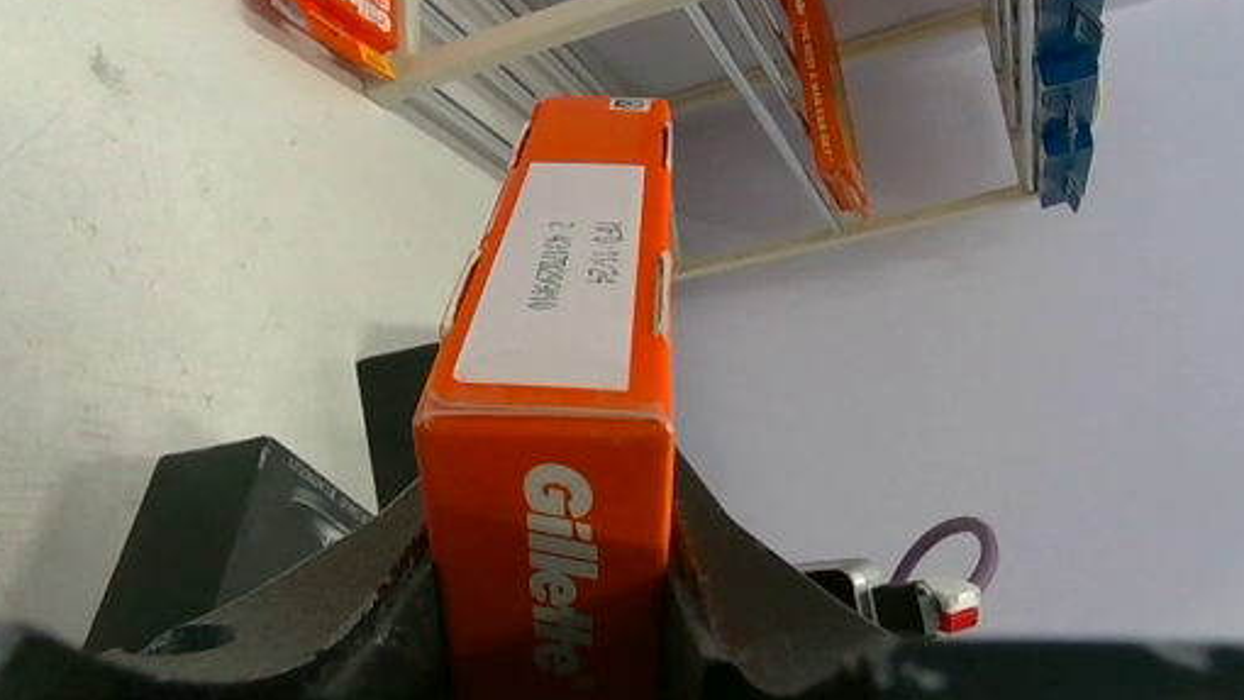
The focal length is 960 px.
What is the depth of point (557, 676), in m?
0.104
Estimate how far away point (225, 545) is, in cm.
32.0
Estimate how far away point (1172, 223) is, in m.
0.821
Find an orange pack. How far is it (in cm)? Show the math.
Position in the image: (547, 408)
Opposite edges: (428, 508), (669, 508)
Apparent size = 669 - 428 = 241 px
Physical size ≈ 2.4 cm
Depth = focal length * physical size / apparent size = 960 * 2.4 / 241 = 9.6 cm
